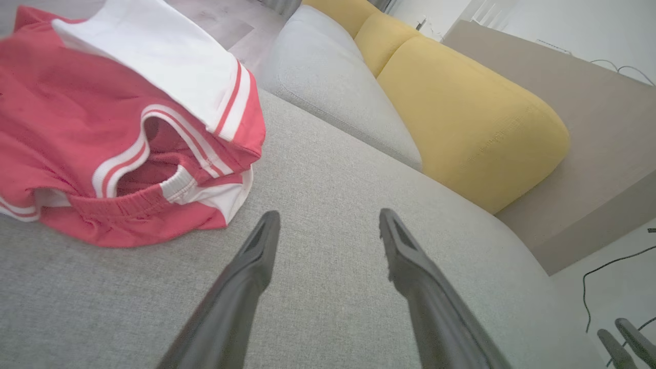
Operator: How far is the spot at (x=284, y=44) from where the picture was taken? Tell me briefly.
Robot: In camera coordinates, the spot at (x=284, y=44) has a depth of 928 millimetres.
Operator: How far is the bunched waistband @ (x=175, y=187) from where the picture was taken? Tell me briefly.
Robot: In camera coordinates, the bunched waistband @ (x=175, y=187) has a depth of 165 millimetres.
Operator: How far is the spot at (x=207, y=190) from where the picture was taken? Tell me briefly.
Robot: In camera coordinates, the spot at (x=207, y=190) has a depth of 194 millimetres.
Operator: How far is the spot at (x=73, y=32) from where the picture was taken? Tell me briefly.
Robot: In camera coordinates, the spot at (x=73, y=32) has a depth of 149 millimetres.
